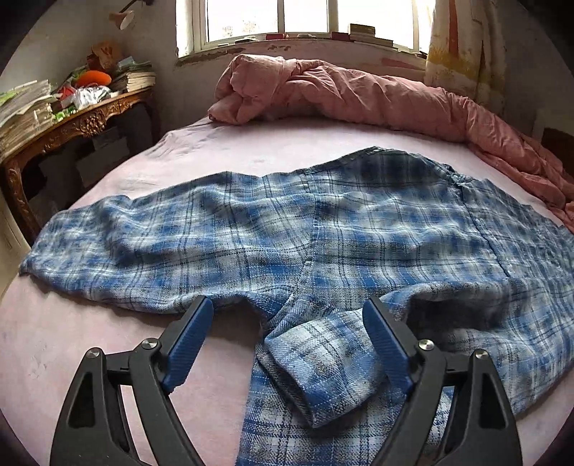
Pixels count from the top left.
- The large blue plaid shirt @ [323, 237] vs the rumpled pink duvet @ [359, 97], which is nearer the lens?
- The large blue plaid shirt.
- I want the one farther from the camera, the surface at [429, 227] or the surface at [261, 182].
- The surface at [261, 182].
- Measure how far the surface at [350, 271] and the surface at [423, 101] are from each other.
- 75.4 centimeters.
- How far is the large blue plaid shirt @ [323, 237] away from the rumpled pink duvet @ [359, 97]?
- 62.2 centimeters.
